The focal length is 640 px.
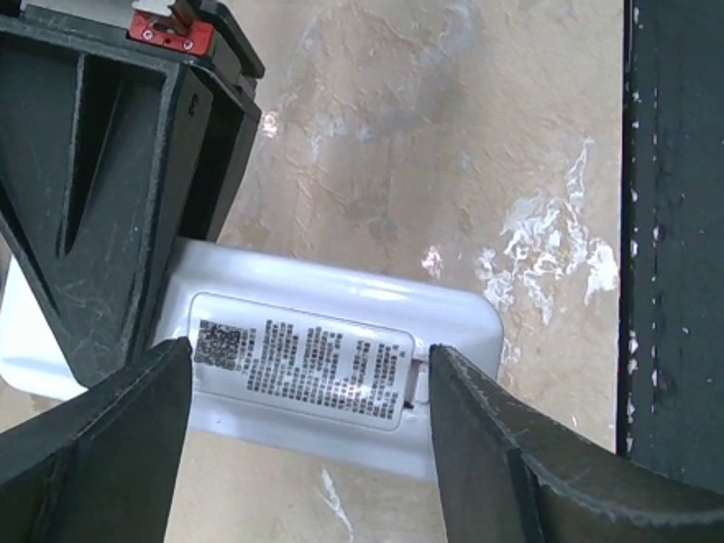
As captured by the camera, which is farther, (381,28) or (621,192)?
(381,28)

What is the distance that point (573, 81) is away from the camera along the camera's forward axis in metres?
0.302

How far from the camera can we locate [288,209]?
32.9 centimetres

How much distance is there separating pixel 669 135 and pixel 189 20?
0.222 meters

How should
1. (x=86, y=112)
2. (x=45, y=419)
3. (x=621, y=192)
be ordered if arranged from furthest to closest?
(x=621, y=192), (x=86, y=112), (x=45, y=419)

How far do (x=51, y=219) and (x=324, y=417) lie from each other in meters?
0.080

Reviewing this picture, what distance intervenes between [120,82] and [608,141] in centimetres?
22.2

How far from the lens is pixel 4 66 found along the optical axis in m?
0.150

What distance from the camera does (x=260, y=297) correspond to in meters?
0.153

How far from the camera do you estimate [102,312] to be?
15.0 cm

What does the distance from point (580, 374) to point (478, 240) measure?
0.242 feet

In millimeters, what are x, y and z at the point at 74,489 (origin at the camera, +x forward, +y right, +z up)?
(82, -37, -28)

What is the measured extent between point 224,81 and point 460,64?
0.191 m

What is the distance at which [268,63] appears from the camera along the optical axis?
354 millimetres

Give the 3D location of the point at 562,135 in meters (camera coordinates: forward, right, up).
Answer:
(0.298, 0.093, 0.063)

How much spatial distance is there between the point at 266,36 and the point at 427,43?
94 millimetres

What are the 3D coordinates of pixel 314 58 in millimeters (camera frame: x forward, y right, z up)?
(346, -26, 117)

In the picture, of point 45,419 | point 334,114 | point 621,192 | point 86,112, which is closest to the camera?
point 45,419

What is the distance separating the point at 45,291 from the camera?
0.150 metres

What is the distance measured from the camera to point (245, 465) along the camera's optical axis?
12.00 inches

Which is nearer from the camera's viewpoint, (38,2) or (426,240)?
(38,2)

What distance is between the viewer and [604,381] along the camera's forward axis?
0.884ft

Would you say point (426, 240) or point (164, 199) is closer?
point (164, 199)
